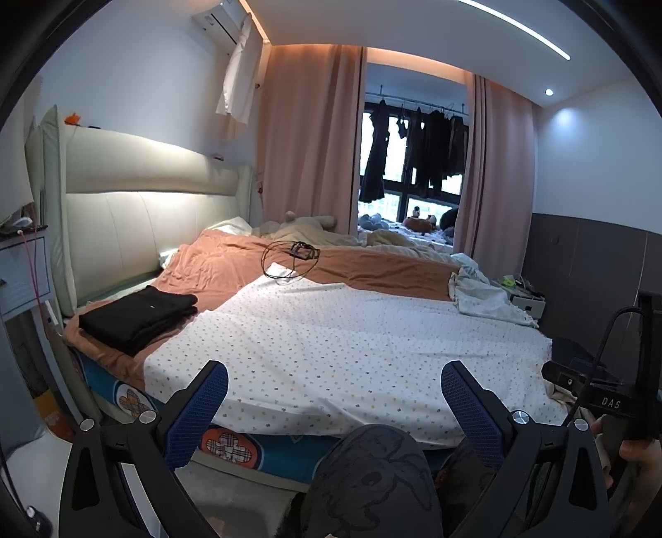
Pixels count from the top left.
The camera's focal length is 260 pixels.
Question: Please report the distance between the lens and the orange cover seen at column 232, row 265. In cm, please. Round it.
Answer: The orange cover seen at column 232, row 265 has a depth from the camera of 108 cm.

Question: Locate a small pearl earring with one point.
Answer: I can't find the small pearl earring in this picture.

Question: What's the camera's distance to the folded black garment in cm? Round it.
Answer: The folded black garment lies at roughly 51 cm from the camera.

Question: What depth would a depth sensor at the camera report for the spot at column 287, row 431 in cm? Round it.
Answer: The camera's distance to the spot at column 287, row 431 comes out to 40 cm.

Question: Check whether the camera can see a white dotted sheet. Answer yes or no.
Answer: yes

